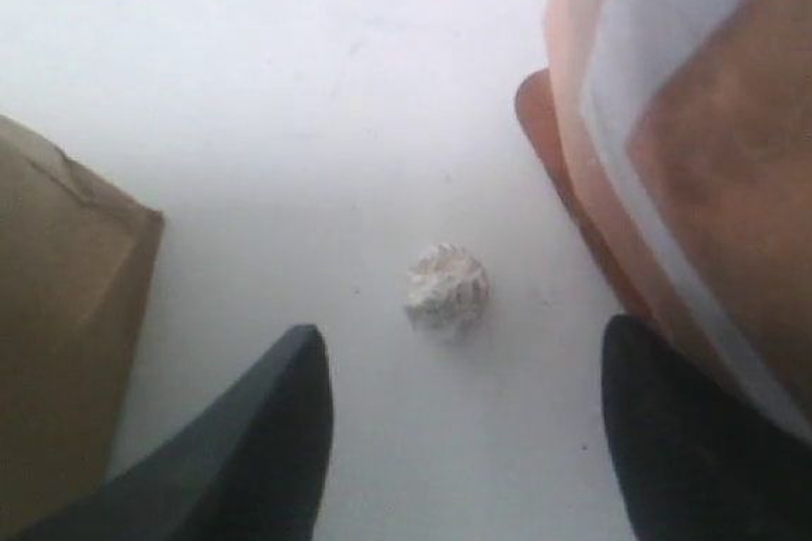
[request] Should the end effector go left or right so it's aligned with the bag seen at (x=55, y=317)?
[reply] The bag seen at (x=55, y=317) lies to the gripper's left.
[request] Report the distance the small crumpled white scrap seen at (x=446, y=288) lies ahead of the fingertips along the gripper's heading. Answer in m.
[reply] Along the gripper's pointing direction, the small crumpled white scrap seen at (x=446, y=288) lies ahead of the fingertips by 0.032 m.
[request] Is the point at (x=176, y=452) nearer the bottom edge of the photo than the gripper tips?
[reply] Yes.
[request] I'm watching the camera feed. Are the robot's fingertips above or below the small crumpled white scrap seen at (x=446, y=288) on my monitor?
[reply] The robot's fingertips appear below the small crumpled white scrap seen at (x=446, y=288) in the image.
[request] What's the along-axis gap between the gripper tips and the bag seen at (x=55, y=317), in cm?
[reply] The along-axis distance from the fingertips to the bag seen at (x=55, y=317) works out to 2.3 cm.
